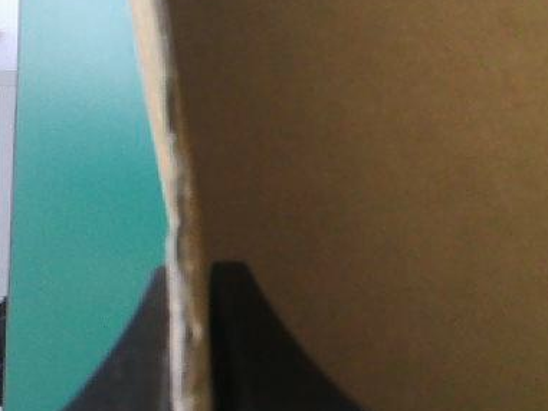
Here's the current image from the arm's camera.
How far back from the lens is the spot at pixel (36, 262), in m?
0.513
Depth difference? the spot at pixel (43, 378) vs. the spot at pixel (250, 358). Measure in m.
0.430
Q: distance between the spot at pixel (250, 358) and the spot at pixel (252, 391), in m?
0.007
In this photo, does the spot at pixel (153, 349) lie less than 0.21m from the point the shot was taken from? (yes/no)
Yes
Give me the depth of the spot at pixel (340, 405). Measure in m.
0.079
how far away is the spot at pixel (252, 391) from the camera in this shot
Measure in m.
0.081
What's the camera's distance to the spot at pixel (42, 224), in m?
0.504
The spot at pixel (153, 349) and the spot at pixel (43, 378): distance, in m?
0.468
